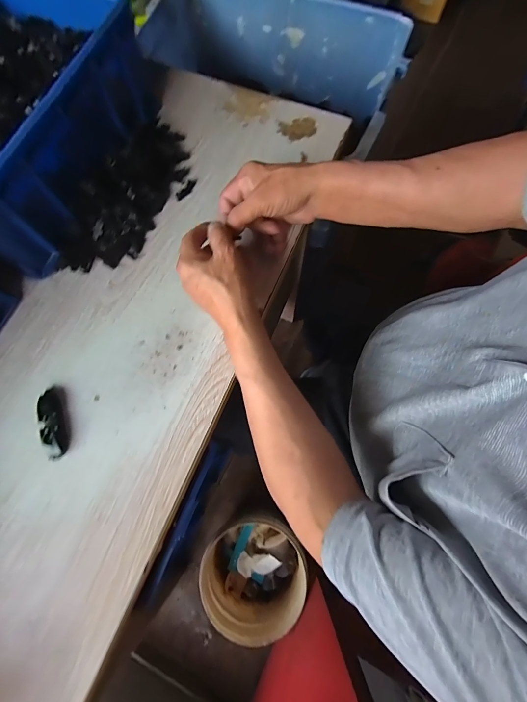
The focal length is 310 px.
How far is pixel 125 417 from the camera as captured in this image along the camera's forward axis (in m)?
0.37

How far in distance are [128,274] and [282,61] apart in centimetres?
69.1

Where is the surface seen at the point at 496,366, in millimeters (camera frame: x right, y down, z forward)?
(169, 12, 227)

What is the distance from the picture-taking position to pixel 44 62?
16.10 inches

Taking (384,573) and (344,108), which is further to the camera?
(344,108)

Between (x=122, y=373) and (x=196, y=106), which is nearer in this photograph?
(x=122, y=373)

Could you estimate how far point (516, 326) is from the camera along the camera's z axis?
24.1 cm

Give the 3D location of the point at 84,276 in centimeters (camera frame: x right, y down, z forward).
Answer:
(-23.4, -9.7, 41.0)

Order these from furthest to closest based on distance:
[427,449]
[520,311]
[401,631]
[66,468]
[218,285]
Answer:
[66,468]
[218,285]
[427,449]
[520,311]
[401,631]

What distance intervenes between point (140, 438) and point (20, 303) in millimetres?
242

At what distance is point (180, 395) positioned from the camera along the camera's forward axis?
37.1 centimetres

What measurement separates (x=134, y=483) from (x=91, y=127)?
1.393 feet

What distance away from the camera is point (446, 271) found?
69.5cm

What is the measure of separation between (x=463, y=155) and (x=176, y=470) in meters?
0.44

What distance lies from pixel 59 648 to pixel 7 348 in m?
0.34

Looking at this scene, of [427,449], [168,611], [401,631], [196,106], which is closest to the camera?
[401,631]

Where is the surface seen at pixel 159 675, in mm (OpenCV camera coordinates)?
(-284, 885, 852)

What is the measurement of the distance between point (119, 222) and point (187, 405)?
0.832 ft

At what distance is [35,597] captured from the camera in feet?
1.08

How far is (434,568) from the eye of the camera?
0.21 meters

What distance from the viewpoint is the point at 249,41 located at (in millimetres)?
717

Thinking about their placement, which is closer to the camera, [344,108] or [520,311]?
[520,311]

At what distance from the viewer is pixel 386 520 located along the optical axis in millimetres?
264
